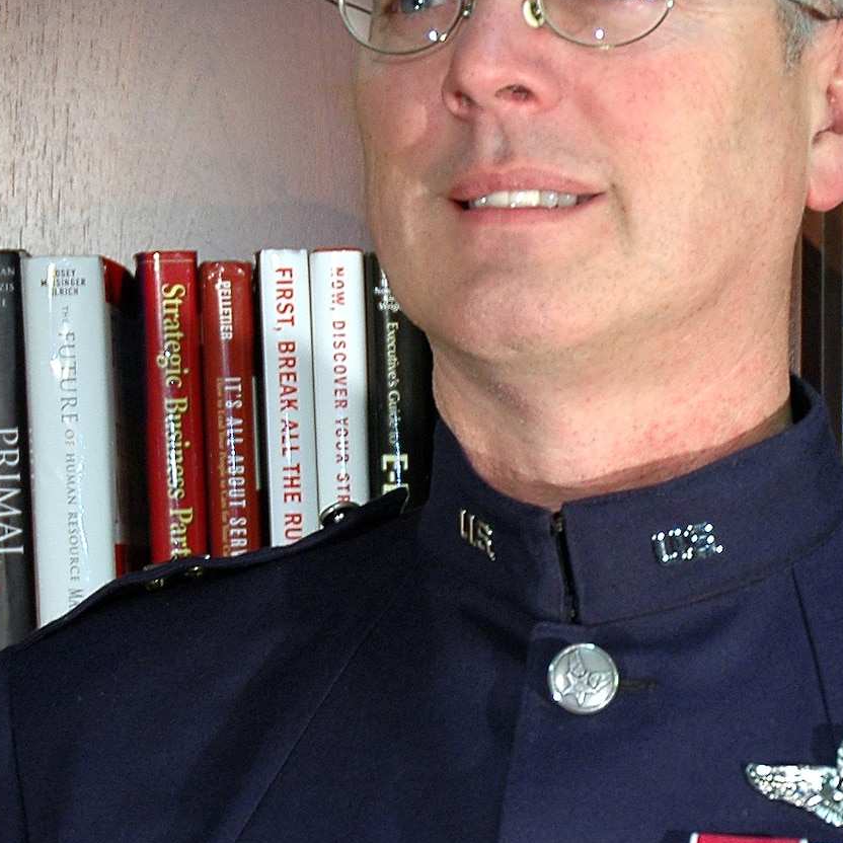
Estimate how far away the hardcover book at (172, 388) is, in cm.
132.8
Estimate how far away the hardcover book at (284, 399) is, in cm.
132.7
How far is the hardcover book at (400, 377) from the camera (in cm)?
132.9
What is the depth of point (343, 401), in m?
1.325
